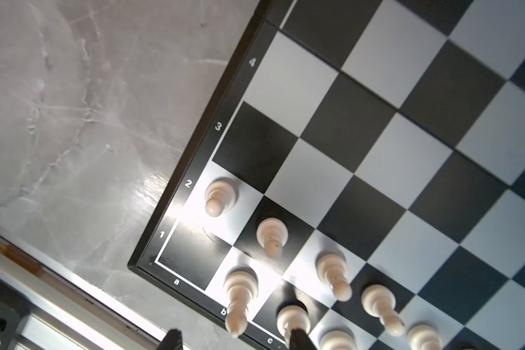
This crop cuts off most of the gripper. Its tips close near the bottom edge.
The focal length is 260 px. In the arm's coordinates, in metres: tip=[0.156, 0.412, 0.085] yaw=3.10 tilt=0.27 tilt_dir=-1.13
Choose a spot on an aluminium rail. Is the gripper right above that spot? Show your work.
Aluminium rail: pixel (52, 330)
Where the gripper would land: (244, 271)
Error right in the picture: about -0.142 m
Error up in the picture: about -0.066 m
Picture right, in the arm's axes = (cos(yaw), sin(yaw)) = (cos(3.10), sin(3.10)) = (-0.999, 0.042)
Picture up, in the arm's axes = (-sin(yaw), cos(yaw)) = (-0.042, -0.999)
Move = error right * picture right + error up * picture up = -0.142 * (-0.999, 0.042) + (-0.066) * (-0.042, -0.999) = (0.145, 0.060) m
New position = tip + move = (0.156, 0.412) + (0.145, 0.060) = (0.301, 0.472) m
Distance to move = sqrt(0.145^2 + 0.060^2) = 0.157 m
Lined up (within 0.02 m)? 0.157 >= 0.02, so no
